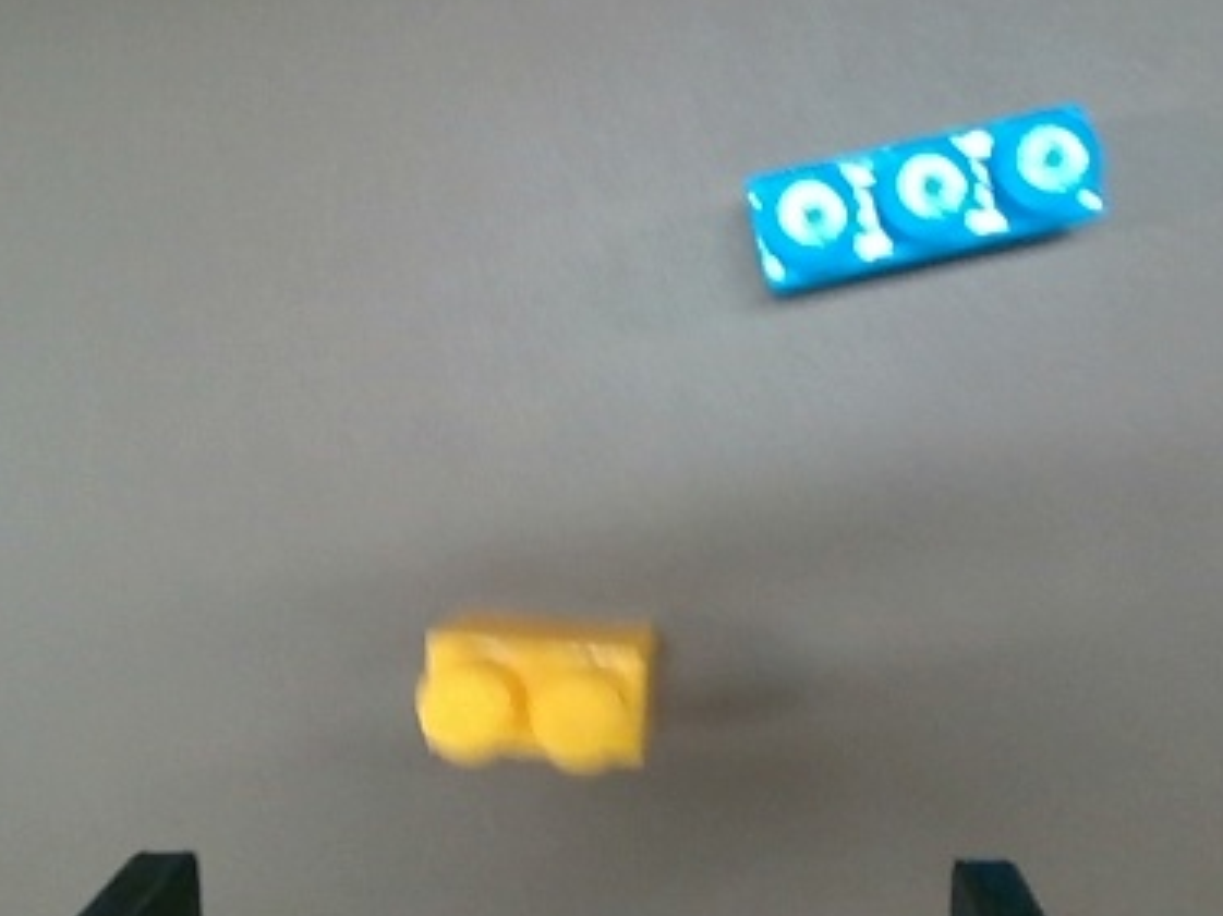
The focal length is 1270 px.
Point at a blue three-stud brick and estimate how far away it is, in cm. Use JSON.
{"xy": [1002, 181], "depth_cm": 33.5}
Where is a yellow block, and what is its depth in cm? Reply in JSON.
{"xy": [515, 685], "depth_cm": 35.3}
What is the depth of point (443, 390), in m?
0.399
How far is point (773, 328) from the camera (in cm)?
39.0
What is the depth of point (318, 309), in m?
0.401
